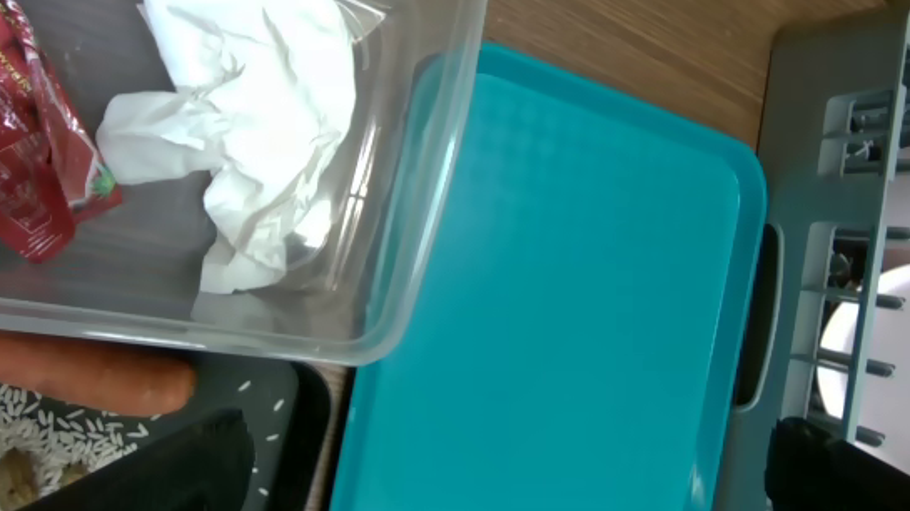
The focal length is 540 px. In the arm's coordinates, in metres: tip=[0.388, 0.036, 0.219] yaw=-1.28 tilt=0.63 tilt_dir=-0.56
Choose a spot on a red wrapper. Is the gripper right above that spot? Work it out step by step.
Red wrapper: pixel (44, 177)
Where the gripper would land: (311, 286)
Gap right in the picture ~ -0.105 m
Gap up in the picture ~ 0.053 m
Picture right, in the arm's axes = (cos(yaw), sin(yaw)) = (cos(-1.28), sin(-1.28)) = (0.287, -0.958)
Picture up, in the arm's axes = (-sin(yaw), cos(yaw)) = (0.958, 0.287)
Move = gap right * picture right + gap up * picture up = -0.105 * (0.287, -0.958) + 0.053 * (0.958, 0.287) = (0.021, 0.116) m
New position = tip + move = (0.388, 0.036) + (0.021, 0.116) = (0.409, 0.152) m
Distance to move = sqrt(0.021**2 + 0.116**2) = 0.118 m
Lined up (within 0.02 m)? 0.118 >= 0.02, so no
